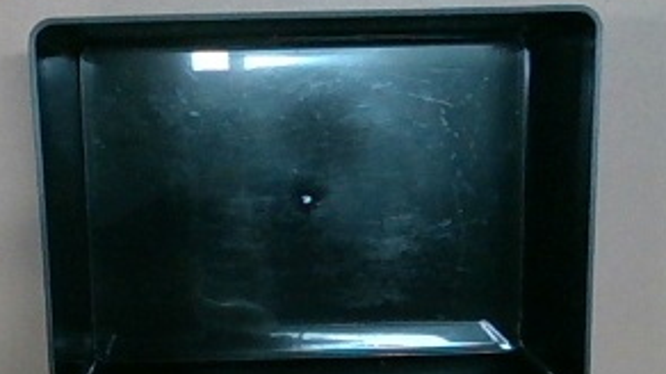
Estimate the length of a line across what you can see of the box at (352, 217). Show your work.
Physical size: about 32.9 cm
Edge pixels: (44, 225), (589, 212)
Size in the image = sqrt((589 - 44)^2 + (225 - 212)^2) = 545 px
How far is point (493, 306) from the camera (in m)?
0.62
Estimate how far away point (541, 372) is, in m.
0.58
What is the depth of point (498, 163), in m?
0.61
